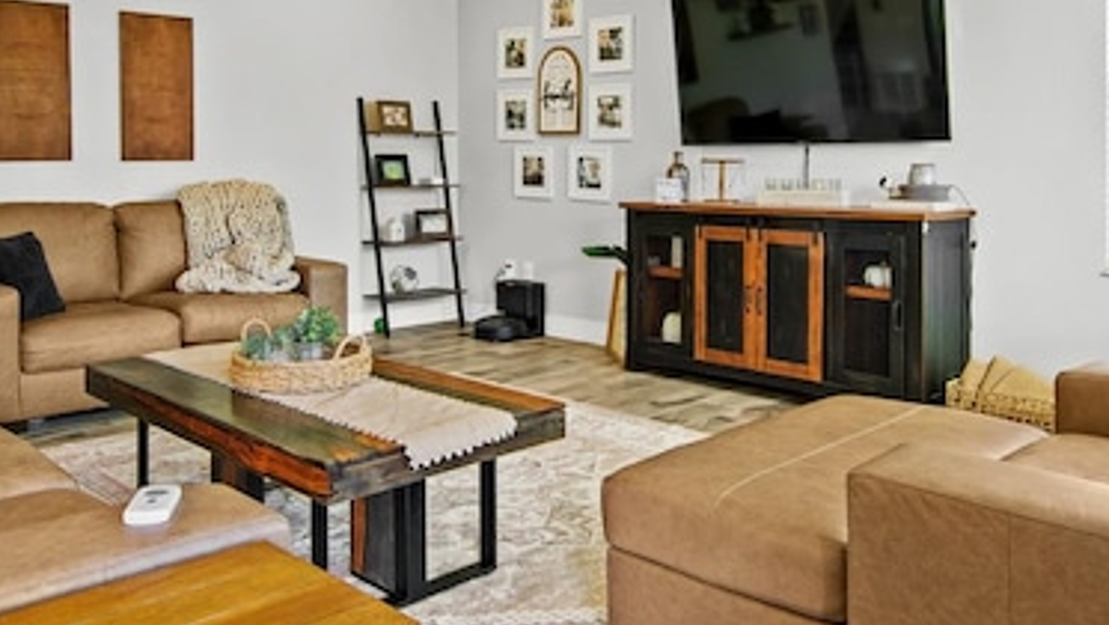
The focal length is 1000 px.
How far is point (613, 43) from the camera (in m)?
5.984
